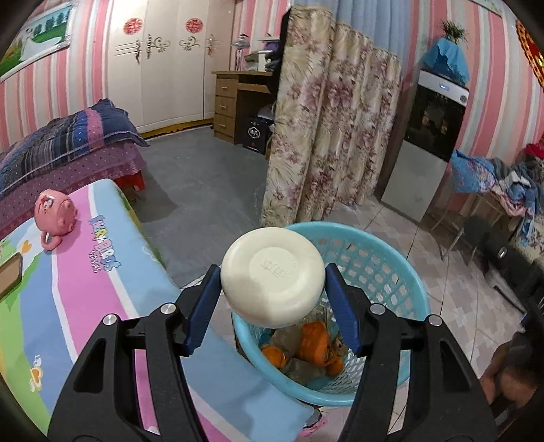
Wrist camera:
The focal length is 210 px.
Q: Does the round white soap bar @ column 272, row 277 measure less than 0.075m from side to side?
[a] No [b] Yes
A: b
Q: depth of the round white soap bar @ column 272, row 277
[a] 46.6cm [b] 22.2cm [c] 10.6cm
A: c
